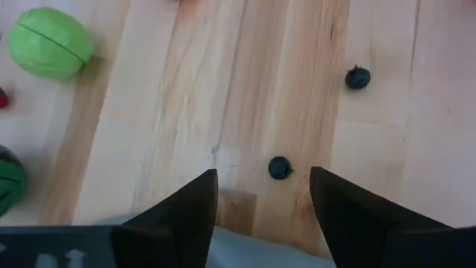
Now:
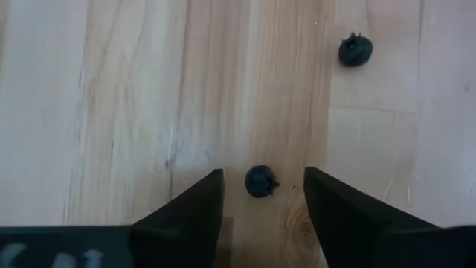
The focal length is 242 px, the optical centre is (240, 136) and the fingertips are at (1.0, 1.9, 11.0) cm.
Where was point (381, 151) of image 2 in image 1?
[376, 155]
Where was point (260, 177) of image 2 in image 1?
[279, 164]
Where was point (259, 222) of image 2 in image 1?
[277, 199]
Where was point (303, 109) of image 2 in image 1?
[316, 118]
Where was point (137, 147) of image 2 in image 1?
[192, 137]
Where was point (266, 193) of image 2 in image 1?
[283, 177]
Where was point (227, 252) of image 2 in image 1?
[251, 219]
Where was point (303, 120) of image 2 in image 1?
[316, 127]
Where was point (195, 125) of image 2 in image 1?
[235, 125]
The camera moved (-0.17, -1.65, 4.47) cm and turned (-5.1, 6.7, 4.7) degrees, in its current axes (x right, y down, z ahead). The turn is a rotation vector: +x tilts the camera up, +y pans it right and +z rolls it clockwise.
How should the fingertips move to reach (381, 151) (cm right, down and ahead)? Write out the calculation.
In image 1: (376, 155)
Lens distortion: small
With the camera's turn undone = (376, 155) rotated by (5.1, -6.7, -4.7) degrees = (341, 124)
Shift in x = 341 - 381 = -40 px
Pixels from centre = 341 - 240 = 101 px
Depth = (focal length · move right - pixels from centre · move ahead) / shift = (242 · (-0.17) - 101 · 4.47) / (-40) = (-41.14 - 451.47) / (-40) = -492.61 / (-40) = 12.3 cm
Right of the camera = (x - centre x) · depth / focal length = (381 - 240) · 12.3 / 242 = 7.2 cm
Down from the camera = (y - centre y) · depth / focal length = (151 - 136) · 12.3 / 242 = 0.8 cm
From the fingertips = (right, down, depth) - fingertips = (7.2, 0.8, 12.3) - (1.0, 1.9, 11.0) = (6.2, -1.1, 1.3) cm
Is that point where the fingertips would close? no
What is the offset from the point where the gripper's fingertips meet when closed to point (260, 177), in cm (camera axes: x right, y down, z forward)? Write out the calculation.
In image 1: (279, 164)
Lens distortion: small
With the camera's turn undone = (279, 164) rotated by (5.1, -6.7, -4.7) degrees = (251, 140)
Shift in y = 140 - 177 = -37 px
Pixels from centre = 140 - 136 = 4 px
Depth = (focal length · move down - pixels from centre · move ahead) / shift = (242 · (-1.65) - 4 · 4.47) / (-37) = (-399.3 - 17.88) / (-37) = -417.18 / (-37) = 11.3 cm
Right of the camera = (x - centre x) · depth / focal length = (260 - 240) · 11.3 / 242 = 0.9 cm
Down from the camera = (y - centre y) · depth / focal length = (177 - 136) · 11.3 / 242 = 1.9 cm
From the fingertips = (right, down, depth) - fingertips = (0.9, 1.9, 11.3) - (1.0, 1.9, 11.0) = (-0.1, 0.0, 0.3) cm
Is that point where the fingertips would close? yes
